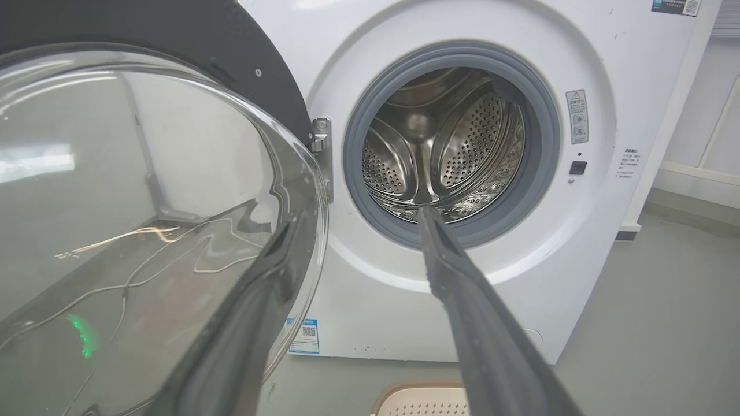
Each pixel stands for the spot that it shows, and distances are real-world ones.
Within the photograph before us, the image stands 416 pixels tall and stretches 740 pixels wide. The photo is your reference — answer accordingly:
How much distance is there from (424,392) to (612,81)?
554mm

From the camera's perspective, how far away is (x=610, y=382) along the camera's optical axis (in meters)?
0.61

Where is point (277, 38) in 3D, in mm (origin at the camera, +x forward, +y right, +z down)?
(380, -124, -218)

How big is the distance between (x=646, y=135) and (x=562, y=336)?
0.42 m

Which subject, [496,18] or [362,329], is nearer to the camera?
[496,18]

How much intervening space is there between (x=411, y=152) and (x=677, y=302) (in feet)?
3.10

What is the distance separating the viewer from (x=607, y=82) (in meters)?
0.39

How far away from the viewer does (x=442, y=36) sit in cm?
38.7

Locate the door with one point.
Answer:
(144, 203)

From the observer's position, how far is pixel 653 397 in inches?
22.54

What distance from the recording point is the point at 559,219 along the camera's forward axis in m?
0.49

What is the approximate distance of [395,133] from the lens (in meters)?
0.81

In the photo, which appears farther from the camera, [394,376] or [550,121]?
[394,376]

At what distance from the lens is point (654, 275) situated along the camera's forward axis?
0.94 m

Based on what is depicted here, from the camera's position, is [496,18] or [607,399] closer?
[496,18]

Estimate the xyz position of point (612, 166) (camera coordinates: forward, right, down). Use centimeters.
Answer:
(42.8, 37.5, -5.1)

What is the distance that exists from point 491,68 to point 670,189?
1750mm

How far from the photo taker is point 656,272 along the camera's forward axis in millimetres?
951
